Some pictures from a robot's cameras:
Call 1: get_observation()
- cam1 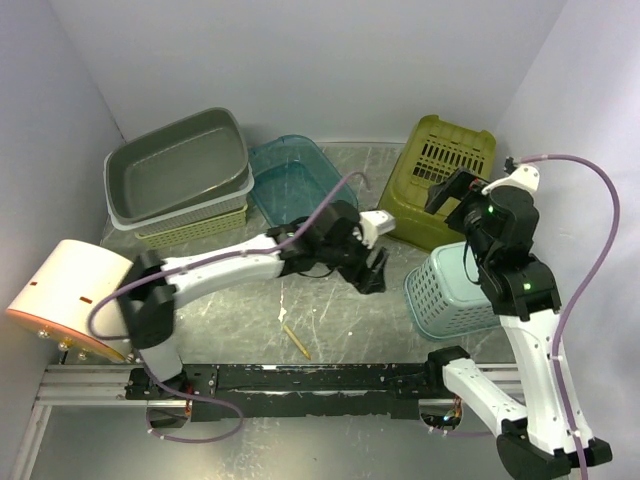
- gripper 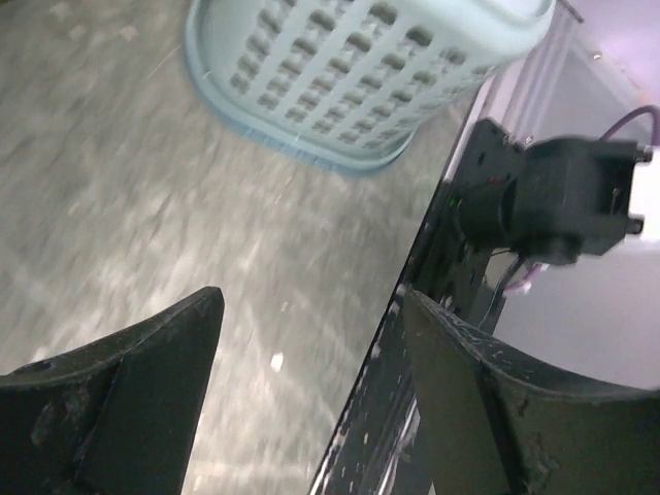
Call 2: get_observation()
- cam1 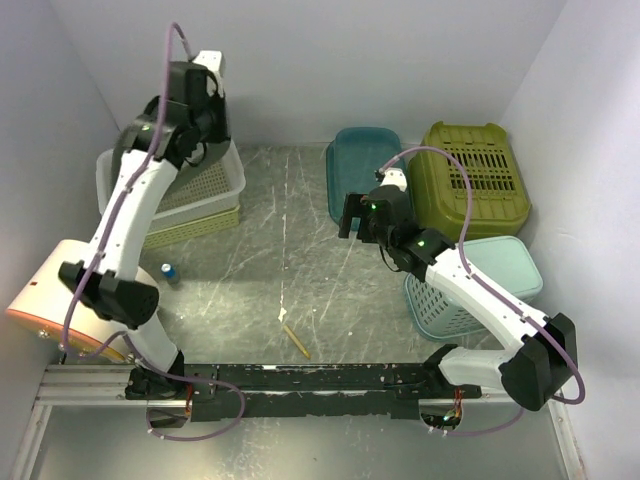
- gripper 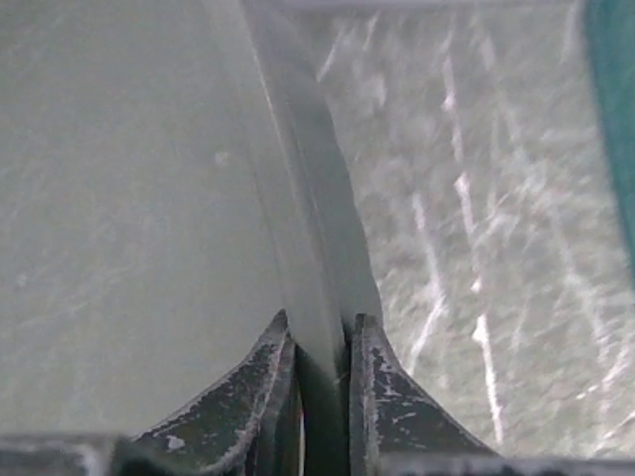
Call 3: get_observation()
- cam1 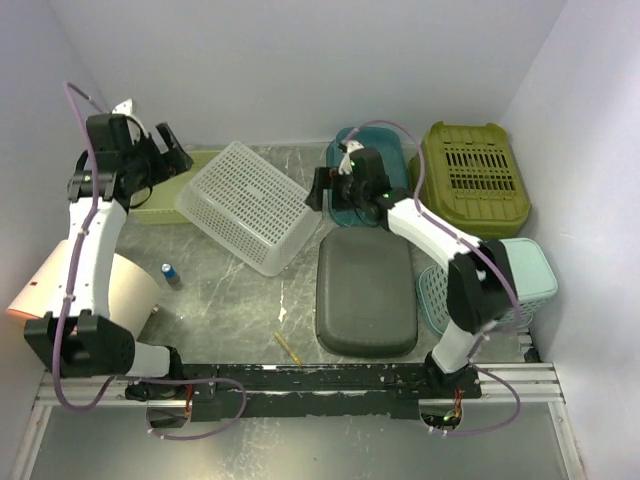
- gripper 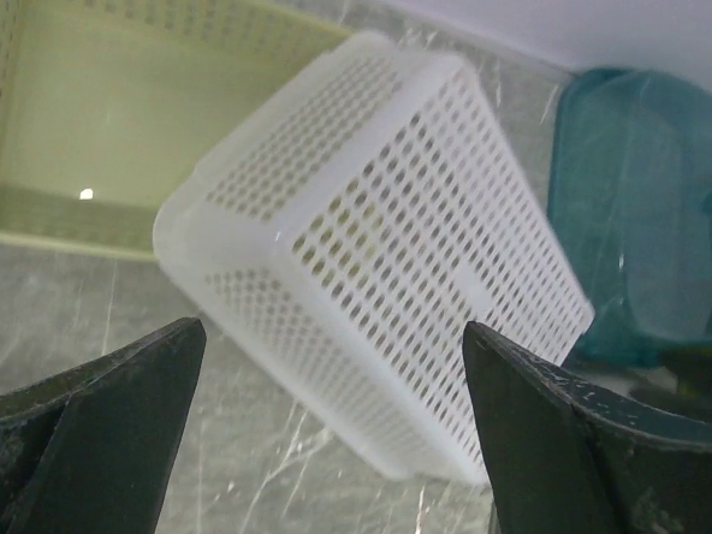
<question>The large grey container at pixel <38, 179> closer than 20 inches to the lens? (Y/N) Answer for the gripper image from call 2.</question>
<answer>Y</answer>
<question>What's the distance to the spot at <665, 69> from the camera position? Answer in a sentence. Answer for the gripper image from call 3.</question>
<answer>In camera coordinates, the spot at <665, 69> has a depth of 22.2 inches.</answer>
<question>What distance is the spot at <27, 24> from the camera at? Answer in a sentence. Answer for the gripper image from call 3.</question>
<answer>The spot at <27, 24> lies at roughly 14.7 inches from the camera.</answer>
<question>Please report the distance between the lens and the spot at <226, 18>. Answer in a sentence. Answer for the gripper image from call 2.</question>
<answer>The scene depth at the spot at <226, 18> is 4.8 inches.</answer>
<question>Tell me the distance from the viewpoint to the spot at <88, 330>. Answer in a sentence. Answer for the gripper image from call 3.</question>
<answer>The spot at <88, 330> sits 14.6 inches from the camera.</answer>
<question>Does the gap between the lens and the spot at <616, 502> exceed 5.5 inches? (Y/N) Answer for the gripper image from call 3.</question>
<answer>N</answer>
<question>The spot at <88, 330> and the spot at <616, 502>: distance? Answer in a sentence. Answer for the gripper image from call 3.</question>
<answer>The straight-line distance between the spot at <88, 330> and the spot at <616, 502> is 15.6 inches.</answer>
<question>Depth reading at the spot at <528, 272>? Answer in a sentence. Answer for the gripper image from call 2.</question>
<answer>The picture puts the spot at <528, 272> at a depth of 19.8 inches.</answer>
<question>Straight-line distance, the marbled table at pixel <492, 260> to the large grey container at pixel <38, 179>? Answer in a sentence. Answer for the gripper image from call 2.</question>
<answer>The large grey container at pixel <38, 179> lies at a distance from the marbled table at pixel <492, 260> of about 14.6 inches.</answer>
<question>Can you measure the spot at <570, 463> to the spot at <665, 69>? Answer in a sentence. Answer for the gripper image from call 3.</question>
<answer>The segment joining the spot at <570, 463> and the spot at <665, 69> has a length of 25.5 inches.</answer>
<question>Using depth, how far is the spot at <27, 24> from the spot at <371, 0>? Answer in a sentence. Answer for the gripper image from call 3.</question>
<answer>Between the spot at <27, 24> and the spot at <371, 0>, the distance is 12.5 inches.</answer>
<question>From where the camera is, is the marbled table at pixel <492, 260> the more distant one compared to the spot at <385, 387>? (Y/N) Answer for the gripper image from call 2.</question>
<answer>Y</answer>
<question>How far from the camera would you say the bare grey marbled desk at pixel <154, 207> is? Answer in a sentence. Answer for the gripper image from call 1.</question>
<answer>The bare grey marbled desk at pixel <154, 207> sits 11.2 inches from the camera.</answer>
